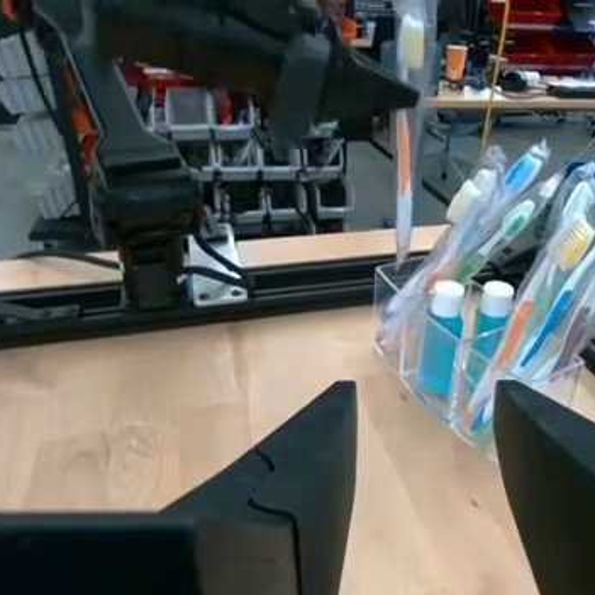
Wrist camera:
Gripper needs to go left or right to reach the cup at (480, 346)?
right
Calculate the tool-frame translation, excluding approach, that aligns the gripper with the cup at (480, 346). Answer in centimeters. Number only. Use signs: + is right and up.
6.5, -10.7
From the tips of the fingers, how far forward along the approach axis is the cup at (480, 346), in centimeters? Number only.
26.2
